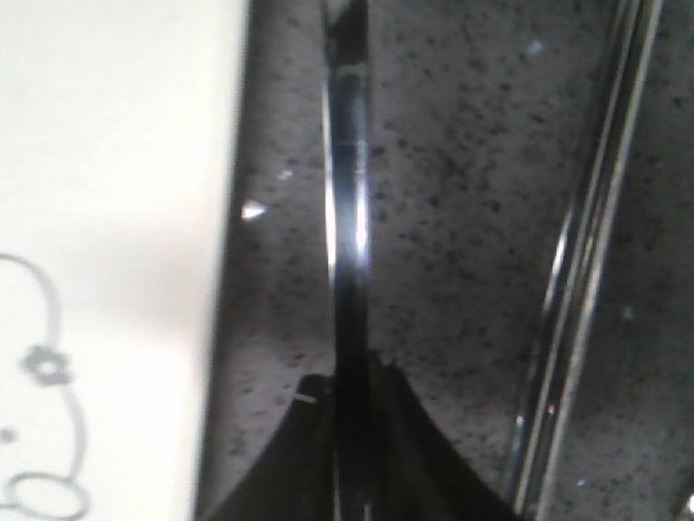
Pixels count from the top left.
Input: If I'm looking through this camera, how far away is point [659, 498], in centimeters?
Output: around 17.3 centimeters
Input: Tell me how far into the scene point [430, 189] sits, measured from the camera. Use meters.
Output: around 0.152 meters
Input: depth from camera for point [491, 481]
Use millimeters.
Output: around 172 millimeters
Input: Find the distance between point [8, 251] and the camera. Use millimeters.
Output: around 154 millimeters
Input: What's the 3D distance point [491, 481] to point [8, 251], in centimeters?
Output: around 13.2 centimeters
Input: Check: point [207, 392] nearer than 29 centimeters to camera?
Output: yes
